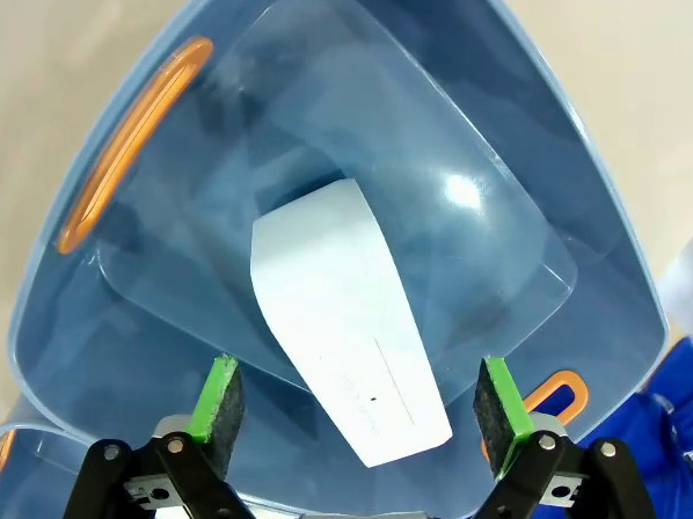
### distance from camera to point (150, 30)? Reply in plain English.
From the viewpoint of this photo, point (150, 30) is 15.0 cm away.

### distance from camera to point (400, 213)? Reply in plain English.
From the viewpoint of this photo, point (400, 213) is 21.4 cm away.

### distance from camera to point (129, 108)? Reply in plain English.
From the viewpoint of this photo, point (129, 108) is 9.2 cm away.

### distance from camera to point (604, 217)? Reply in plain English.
From the viewpoint of this photo, point (604, 217) is 14.7 cm away.

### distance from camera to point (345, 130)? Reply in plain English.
From the viewpoint of this photo, point (345, 130) is 18.8 cm away.

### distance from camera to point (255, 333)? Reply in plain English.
From the viewpoint of this photo, point (255, 333) is 23.3 cm away.

